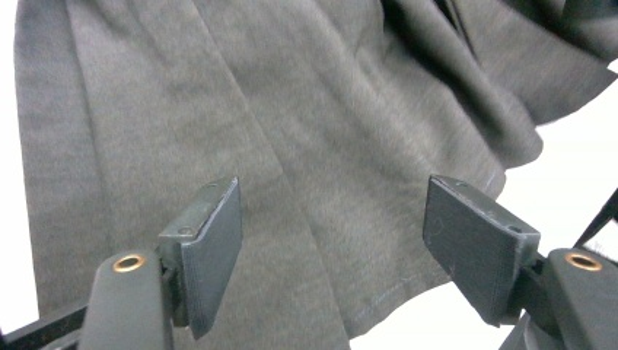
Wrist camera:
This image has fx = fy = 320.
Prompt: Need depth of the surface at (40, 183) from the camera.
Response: 161 mm

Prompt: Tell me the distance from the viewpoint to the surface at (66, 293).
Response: 148 mm

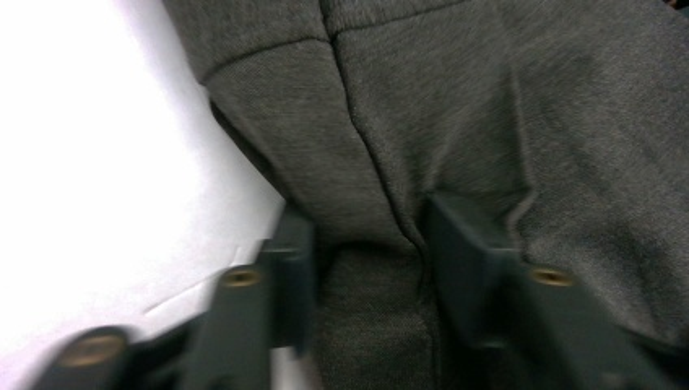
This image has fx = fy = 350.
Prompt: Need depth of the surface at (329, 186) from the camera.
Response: 91 mm

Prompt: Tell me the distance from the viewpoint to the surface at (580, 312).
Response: 58 mm

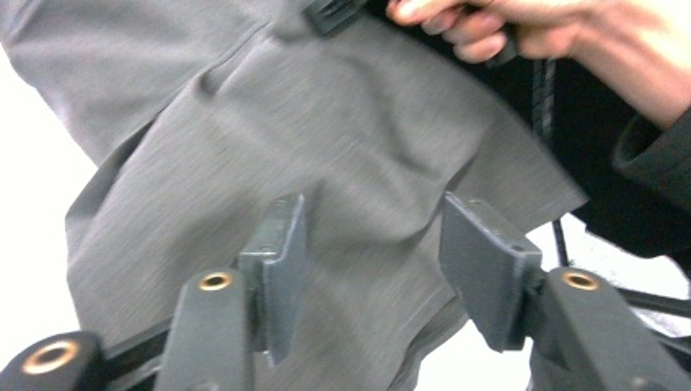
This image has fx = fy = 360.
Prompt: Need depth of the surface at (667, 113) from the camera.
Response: 226 mm

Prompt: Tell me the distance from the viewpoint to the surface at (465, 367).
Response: 279 mm

